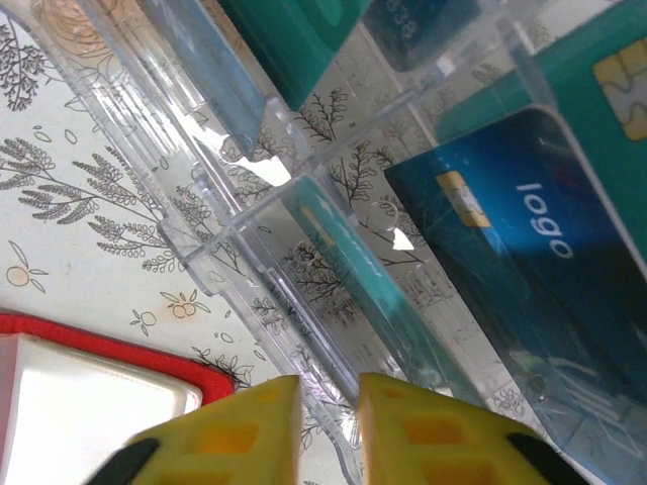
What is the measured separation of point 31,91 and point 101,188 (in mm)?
40

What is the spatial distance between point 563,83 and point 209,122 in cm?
11.3

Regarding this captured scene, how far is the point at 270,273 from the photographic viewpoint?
143 mm

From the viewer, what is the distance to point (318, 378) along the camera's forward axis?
0.497ft

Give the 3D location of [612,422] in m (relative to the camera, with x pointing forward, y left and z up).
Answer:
(0.068, -0.050, -0.031)

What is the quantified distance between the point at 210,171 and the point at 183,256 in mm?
33

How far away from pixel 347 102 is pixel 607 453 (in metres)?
0.115

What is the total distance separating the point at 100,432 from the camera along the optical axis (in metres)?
0.158

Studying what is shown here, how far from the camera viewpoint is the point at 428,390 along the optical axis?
8.0 centimetres

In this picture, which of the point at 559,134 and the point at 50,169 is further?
the point at 50,169

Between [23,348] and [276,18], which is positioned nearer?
[276,18]

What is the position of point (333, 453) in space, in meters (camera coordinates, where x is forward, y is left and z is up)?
(0.158, -0.003, -0.085)

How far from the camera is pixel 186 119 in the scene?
13.6 cm

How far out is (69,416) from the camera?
0.158 meters

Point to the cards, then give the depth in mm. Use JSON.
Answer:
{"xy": [525, 232], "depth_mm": 56}

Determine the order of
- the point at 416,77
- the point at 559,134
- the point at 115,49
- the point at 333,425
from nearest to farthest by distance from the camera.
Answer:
the point at 559,134 → the point at 416,77 → the point at 115,49 → the point at 333,425

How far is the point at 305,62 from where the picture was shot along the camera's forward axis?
0.071 m

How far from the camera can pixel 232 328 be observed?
0.150 meters

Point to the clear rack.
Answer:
(192, 243)
